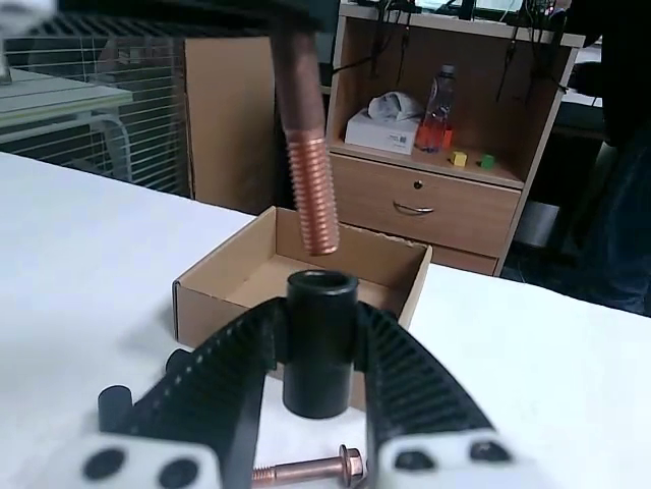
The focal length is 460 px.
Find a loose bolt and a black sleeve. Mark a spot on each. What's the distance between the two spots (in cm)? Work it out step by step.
Loose bolt: pixel (310, 472), depth ≈ 23.8 cm
Black sleeve: pixel (320, 346), depth ≈ 12.5 cm
Offset in the image plane ≈ 9.0 cm
Depth offset = 23.8 - 12.5 = 11.3 cm
Total distance = √(offset in the image plane² + depth offset²) = √(9.0² + 11.3²) = 14.4 cm
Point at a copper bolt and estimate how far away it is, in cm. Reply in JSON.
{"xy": [308, 153], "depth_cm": 10.1}
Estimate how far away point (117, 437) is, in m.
0.079
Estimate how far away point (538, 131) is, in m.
1.108
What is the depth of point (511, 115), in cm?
131.0
